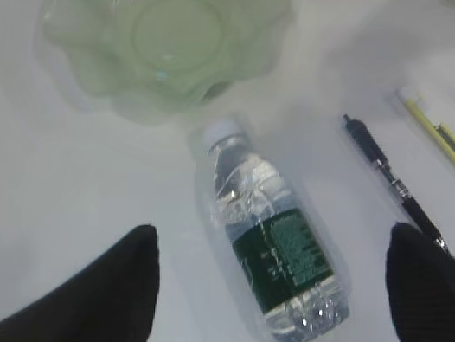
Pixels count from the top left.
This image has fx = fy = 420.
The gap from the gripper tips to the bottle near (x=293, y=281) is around 179 mm.
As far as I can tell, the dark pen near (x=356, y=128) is 386 mm from the camera.
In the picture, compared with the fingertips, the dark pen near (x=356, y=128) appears higher.
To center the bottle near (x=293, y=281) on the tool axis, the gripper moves 16 mm right and 118 mm down.
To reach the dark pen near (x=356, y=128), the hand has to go right.
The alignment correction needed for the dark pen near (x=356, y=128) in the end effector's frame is 79 mm right and 54 mm down.
